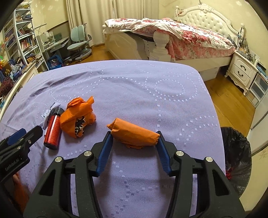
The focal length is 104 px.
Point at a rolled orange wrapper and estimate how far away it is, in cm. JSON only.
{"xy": [134, 134], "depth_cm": 9.8}
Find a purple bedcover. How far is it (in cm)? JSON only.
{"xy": [151, 92], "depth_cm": 17.2}
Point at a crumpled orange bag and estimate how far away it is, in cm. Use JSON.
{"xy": [76, 117], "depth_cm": 11.6}
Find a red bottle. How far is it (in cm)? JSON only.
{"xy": [53, 132], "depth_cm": 11.3}
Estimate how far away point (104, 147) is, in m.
0.085
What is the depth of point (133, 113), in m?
0.147
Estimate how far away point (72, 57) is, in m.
1.837
